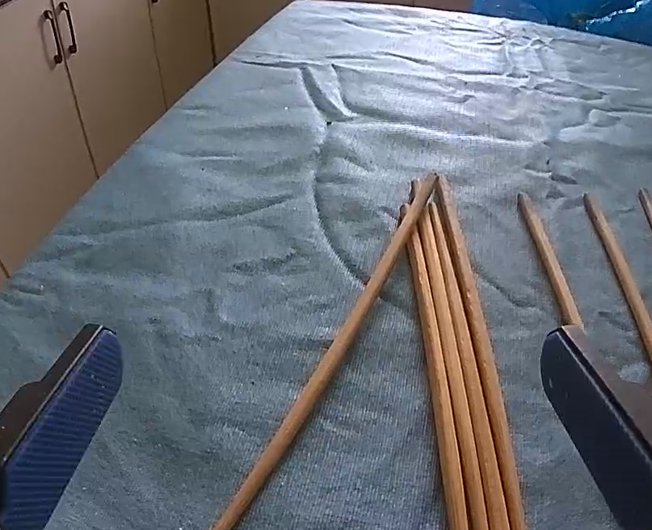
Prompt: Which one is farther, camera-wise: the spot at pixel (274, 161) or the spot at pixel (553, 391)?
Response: Given the spot at pixel (274, 161) and the spot at pixel (553, 391), the farther one from the lens is the spot at pixel (274, 161).

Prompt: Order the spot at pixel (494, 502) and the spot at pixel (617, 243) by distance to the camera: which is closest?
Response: Of the two, the spot at pixel (494, 502) and the spot at pixel (617, 243), the one nearest the camera is the spot at pixel (494, 502).

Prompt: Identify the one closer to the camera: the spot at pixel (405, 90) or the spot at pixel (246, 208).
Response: Between the spot at pixel (405, 90) and the spot at pixel (246, 208), the one that comes first in depth is the spot at pixel (246, 208).

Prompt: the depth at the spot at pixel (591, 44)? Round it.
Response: From where the picture was taken, the spot at pixel (591, 44) is about 0.51 m away.

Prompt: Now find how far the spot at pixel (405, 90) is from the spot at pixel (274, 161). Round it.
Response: distance from the spot at pixel (274, 161) to the spot at pixel (405, 90) is roughly 0.15 m

